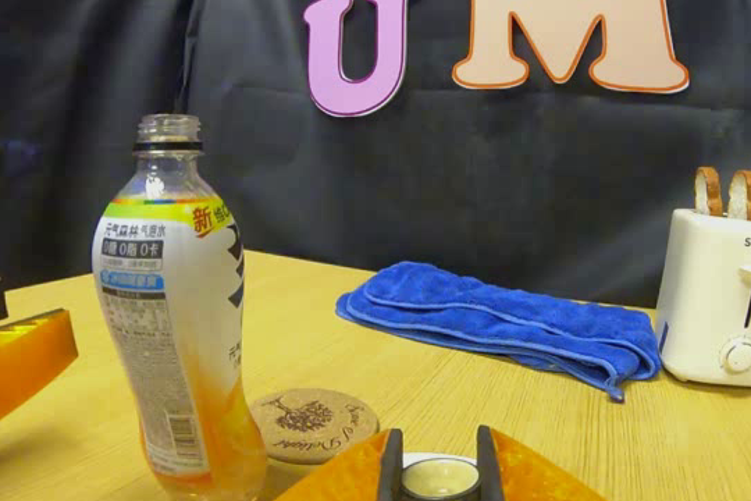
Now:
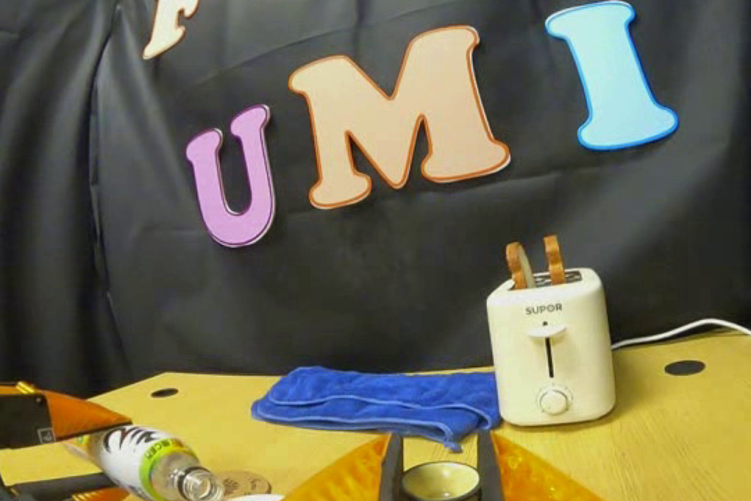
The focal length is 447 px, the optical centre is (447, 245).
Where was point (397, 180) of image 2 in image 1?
[559, 74]
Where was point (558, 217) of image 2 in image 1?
[725, 159]
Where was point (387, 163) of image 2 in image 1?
[551, 54]
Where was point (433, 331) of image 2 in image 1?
[555, 250]
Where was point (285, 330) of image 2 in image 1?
[382, 217]
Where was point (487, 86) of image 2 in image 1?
[675, 7]
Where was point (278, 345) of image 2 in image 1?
[369, 233]
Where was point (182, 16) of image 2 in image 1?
out of view
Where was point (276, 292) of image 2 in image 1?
[380, 173]
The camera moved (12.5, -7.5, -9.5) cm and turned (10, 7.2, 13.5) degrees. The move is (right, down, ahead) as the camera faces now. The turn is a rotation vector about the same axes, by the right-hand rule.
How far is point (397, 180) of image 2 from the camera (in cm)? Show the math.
Match in image 1: (559, 74)
Lens distortion: too large to triangulate
Depth by eye ~ 82.3 cm
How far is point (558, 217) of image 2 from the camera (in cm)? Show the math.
Match in image 1: (725, 159)
Lens distortion: too large to triangulate
Depth by eye ~ 74.8 cm
